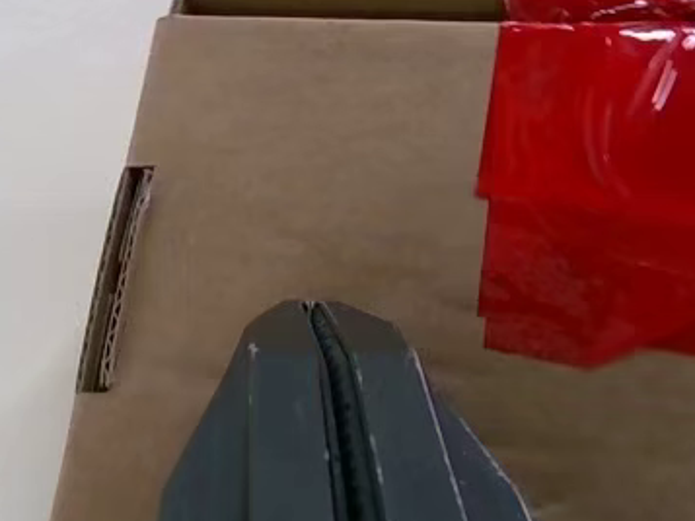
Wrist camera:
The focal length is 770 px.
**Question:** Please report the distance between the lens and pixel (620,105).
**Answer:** 107 mm.

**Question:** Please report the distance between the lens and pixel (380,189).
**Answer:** 106 mm.

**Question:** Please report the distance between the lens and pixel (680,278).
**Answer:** 100 mm.

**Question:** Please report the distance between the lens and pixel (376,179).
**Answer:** 107 mm.

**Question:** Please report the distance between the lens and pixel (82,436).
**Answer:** 98 mm.

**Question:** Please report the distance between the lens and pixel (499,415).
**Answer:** 96 mm.

